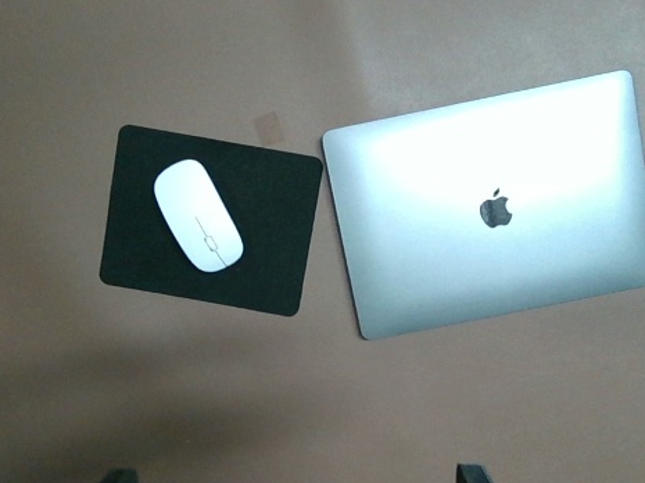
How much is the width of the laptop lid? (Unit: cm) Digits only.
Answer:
20.8
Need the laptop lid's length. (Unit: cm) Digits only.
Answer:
30.0
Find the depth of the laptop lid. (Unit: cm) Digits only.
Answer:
52.5
